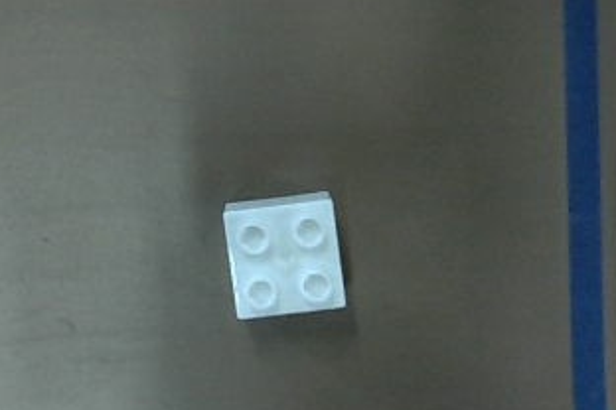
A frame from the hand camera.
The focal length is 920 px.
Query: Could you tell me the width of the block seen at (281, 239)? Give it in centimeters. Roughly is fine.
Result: 3 centimetres
